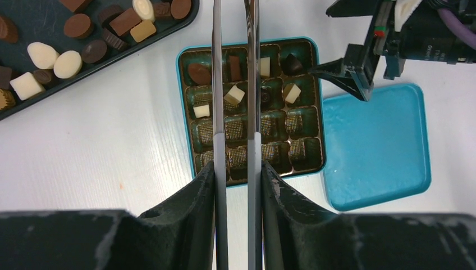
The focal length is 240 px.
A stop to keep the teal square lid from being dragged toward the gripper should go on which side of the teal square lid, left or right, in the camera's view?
Left
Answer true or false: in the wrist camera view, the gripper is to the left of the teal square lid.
True
